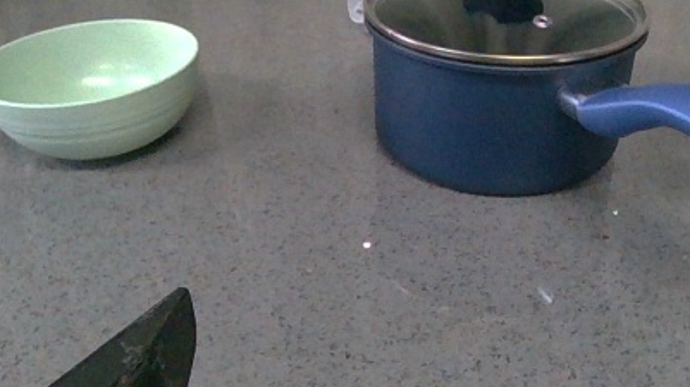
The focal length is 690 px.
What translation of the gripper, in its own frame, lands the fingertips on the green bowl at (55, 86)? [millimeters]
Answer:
left by 245, down by 120 and forward by 343
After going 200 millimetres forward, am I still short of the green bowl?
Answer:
Yes
